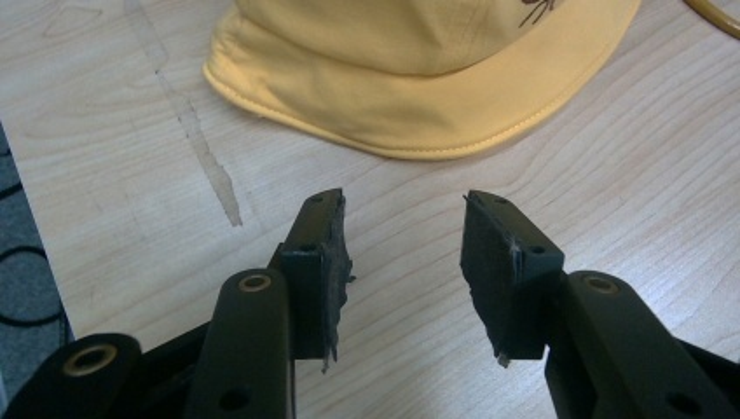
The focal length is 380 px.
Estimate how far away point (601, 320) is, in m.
0.06
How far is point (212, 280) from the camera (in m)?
0.16
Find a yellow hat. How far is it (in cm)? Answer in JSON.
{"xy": [414, 79], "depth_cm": 15.3}
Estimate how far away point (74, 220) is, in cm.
17.1
